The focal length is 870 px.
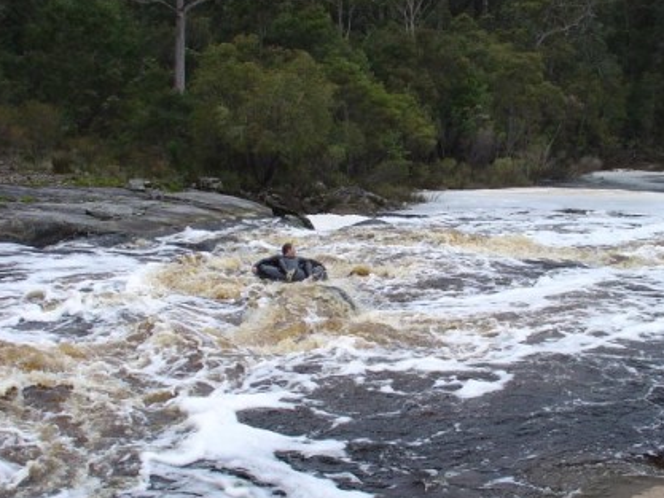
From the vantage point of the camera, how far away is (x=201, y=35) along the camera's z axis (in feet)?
100

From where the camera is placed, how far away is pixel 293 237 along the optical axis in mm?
15464

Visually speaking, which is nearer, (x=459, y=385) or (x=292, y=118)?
(x=459, y=385)

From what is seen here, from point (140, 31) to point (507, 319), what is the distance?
2321cm

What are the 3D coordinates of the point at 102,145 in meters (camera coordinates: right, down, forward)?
(-5.94, -2.69, 22.92)

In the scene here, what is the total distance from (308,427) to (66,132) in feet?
63.8

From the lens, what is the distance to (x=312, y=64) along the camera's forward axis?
22115mm

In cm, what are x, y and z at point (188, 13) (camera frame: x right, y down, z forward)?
(-495, -815, 3041)

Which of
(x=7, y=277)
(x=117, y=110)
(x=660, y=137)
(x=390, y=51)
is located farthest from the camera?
(x=660, y=137)

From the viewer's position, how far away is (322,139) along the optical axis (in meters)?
20.8

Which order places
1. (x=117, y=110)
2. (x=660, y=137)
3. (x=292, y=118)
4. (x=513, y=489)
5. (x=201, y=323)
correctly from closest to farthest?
(x=513, y=489) < (x=201, y=323) < (x=292, y=118) < (x=117, y=110) < (x=660, y=137)

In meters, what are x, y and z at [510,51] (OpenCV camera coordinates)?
(6.57, -7.28, 31.82)

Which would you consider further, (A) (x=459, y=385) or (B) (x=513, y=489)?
(A) (x=459, y=385)

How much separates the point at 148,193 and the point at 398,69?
520 inches

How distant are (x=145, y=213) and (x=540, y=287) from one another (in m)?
7.83

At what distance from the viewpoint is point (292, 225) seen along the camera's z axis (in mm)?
17025

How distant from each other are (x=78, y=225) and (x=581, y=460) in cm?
1084

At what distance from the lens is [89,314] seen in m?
9.30

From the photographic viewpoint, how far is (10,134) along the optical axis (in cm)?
2203

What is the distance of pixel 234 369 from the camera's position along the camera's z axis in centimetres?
756

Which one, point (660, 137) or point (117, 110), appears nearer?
point (117, 110)

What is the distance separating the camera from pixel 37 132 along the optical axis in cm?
2247

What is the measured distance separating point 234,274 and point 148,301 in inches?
82.7
